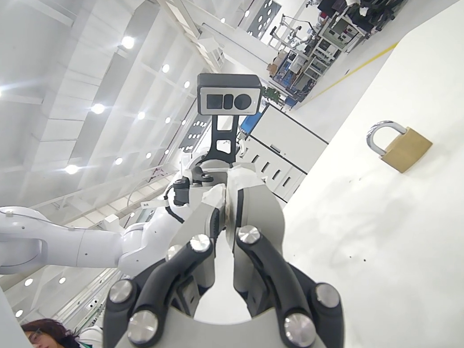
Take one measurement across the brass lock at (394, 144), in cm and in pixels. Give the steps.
True size ≈ 4.4 cm
Endpoints: (383, 161), (407, 127)
Apparent size = √((407 − 383)² + (161 − 127)²) = 42 px
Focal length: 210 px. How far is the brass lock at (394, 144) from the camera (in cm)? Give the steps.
Depth = focal length × true size / apparent size = 210 × 4.4 / 42 = 22.0 cm
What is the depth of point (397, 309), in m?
0.16
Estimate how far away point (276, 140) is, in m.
2.00
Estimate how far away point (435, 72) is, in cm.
28.1
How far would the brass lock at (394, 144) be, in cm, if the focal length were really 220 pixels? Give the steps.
Depth = focal length × true size / apparent size = 220 × 4.4 / 42 = 23.0 cm
